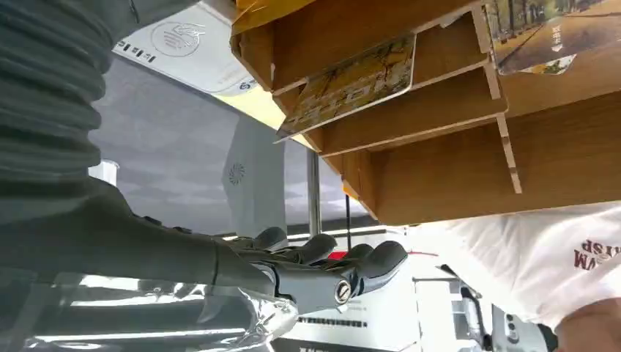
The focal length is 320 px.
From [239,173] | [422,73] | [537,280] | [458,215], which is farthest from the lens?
[239,173]

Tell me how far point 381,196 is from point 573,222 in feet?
2.10

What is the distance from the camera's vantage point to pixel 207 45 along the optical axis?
0.21m

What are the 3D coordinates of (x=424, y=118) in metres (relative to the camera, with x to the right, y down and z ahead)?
(0.061, -0.032, 0.170)

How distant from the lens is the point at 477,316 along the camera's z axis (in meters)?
1.83

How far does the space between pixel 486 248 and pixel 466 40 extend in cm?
64.1

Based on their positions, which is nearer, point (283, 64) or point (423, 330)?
point (283, 64)

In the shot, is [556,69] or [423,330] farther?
[423,330]

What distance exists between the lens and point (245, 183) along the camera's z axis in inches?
52.24

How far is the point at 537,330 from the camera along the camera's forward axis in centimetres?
143.7

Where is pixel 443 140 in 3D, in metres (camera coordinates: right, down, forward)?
(0.099, -0.028, 0.238)

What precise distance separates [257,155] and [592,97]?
124.8cm

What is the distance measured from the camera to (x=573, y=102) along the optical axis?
0.20 m

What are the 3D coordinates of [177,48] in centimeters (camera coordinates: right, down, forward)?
(-9.0, -8.8, 21.3)

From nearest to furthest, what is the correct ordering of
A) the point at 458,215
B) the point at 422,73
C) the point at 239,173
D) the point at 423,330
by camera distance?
the point at 422,73 → the point at 458,215 → the point at 239,173 → the point at 423,330

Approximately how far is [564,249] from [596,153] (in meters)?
0.61

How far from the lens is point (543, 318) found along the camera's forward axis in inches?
26.52

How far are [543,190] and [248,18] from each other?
199 millimetres

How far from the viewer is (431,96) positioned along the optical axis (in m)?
0.17

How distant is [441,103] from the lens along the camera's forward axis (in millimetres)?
166

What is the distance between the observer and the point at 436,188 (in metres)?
0.23

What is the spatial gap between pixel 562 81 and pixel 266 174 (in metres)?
1.25
